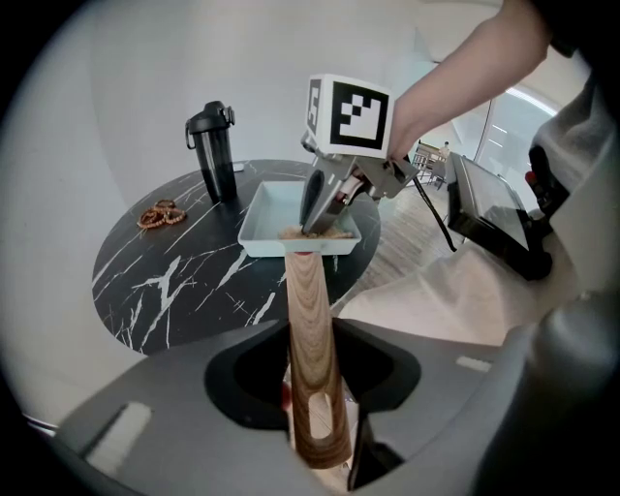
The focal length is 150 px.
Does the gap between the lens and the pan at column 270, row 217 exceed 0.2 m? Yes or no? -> Yes
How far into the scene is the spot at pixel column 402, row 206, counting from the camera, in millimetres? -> 2044 mm
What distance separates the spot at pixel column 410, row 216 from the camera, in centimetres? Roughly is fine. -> 185 cm
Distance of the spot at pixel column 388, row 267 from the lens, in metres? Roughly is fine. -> 1.16 m
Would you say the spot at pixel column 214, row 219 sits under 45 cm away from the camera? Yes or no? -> Yes
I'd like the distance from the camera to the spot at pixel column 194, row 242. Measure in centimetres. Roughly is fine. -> 21 cm
